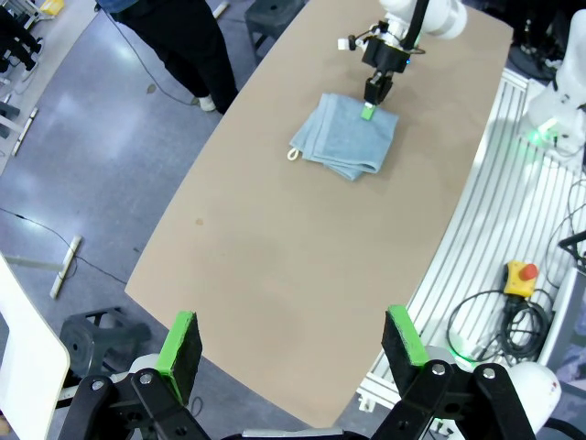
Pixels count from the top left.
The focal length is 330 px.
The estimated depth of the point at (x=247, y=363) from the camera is 67.8 cm.
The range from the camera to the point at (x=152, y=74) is 205.8 cm.
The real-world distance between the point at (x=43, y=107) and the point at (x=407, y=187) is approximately 321.2 cm.
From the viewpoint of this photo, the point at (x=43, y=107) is 232.6 cm away.
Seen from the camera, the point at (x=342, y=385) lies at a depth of 63.0 cm.
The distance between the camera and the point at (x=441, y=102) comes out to 70.9 cm.
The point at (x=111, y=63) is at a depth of 220.8 cm.
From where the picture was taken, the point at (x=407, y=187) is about 68.6 cm away.
